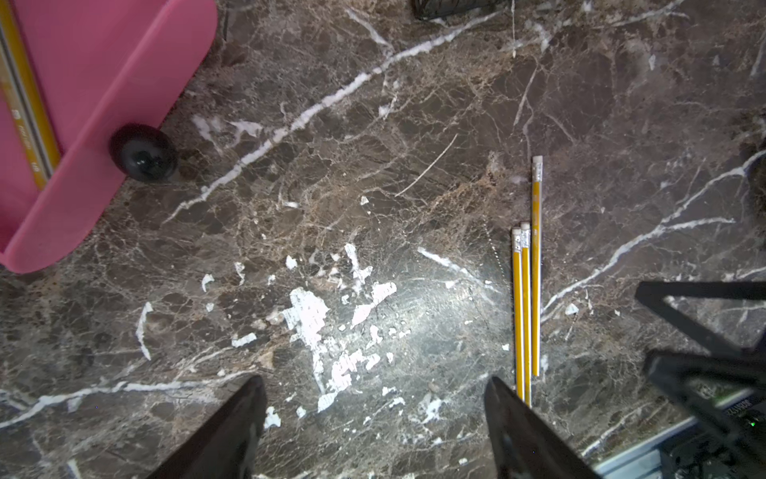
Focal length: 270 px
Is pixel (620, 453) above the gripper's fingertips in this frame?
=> no
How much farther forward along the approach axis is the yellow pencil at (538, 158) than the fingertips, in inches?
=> 6.3 in
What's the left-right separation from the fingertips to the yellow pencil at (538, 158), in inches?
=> 5.3 in right
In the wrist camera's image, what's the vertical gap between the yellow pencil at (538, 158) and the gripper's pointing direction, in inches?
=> 1.8 in up
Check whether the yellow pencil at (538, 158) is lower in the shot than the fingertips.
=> no
